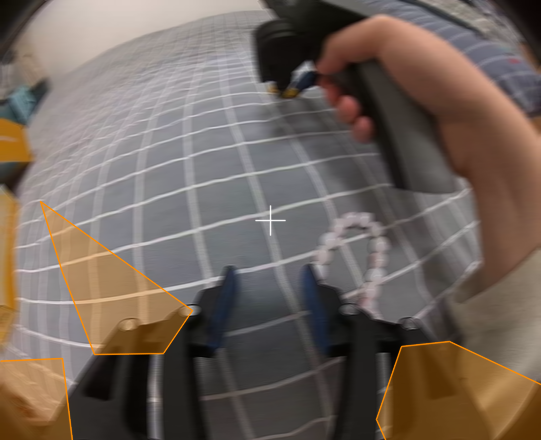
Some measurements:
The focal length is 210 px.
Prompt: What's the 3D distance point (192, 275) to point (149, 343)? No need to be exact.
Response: approx. 6 centimetres

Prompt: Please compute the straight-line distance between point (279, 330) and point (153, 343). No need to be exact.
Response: approx. 7 centimetres

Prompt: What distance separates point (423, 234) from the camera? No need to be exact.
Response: approx. 14 centimetres

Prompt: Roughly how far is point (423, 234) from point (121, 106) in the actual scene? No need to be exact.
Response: approx. 46 centimetres

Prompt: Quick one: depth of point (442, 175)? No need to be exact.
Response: approx. 7 centimetres

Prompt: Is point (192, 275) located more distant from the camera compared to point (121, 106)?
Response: no

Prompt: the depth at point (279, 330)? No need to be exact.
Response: approx. 11 centimetres

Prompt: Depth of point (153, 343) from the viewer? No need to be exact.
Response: approx. 6 centimetres

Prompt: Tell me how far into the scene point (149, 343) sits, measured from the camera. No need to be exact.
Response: approx. 6 centimetres

